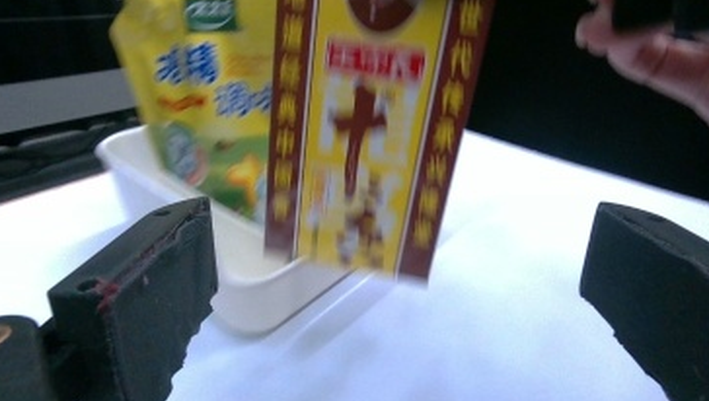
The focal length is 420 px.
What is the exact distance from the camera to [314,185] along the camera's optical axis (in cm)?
14.6

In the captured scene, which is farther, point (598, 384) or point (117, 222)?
point (117, 222)

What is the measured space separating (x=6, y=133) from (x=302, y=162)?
168.0 cm

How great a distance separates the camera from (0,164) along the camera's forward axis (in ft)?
5.351

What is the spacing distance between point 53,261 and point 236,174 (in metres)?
0.160

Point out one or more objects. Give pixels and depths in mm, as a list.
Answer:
- shallow white tray (242,294): 226 mm

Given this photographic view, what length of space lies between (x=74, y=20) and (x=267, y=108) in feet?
5.410

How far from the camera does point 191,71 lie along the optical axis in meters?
0.243

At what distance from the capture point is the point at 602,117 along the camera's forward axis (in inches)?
28.54

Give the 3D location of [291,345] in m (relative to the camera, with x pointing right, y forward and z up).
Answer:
(-0.038, 0.250, -0.086)

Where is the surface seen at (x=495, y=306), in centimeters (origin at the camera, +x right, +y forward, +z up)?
(9.7, 28.8, -7.3)

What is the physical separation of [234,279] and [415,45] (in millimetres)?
153

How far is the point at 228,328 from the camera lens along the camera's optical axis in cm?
25.8

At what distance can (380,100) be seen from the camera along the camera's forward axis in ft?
0.429

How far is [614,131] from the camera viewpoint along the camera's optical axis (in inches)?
28.25

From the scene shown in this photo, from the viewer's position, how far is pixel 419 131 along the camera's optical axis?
13.1 centimetres

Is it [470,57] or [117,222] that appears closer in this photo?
[470,57]

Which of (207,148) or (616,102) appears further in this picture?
(616,102)
